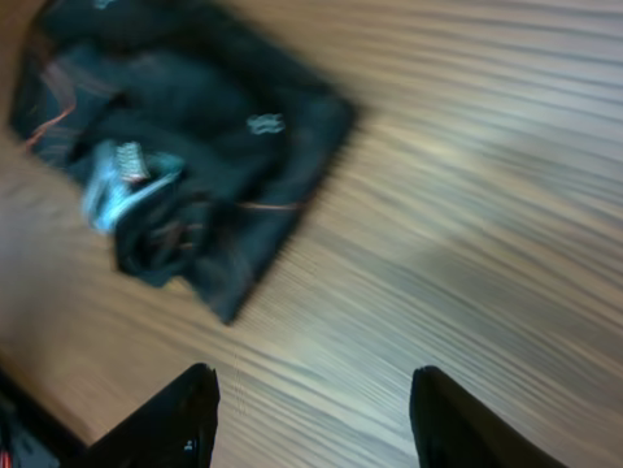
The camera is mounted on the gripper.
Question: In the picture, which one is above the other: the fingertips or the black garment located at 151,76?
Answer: The black garment located at 151,76.

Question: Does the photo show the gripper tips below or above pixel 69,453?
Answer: Above.

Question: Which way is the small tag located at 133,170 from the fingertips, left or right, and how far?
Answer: Left 11.2 cm.

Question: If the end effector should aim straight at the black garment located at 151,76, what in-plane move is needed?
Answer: Left 9.8 cm, then up 5.2 cm.

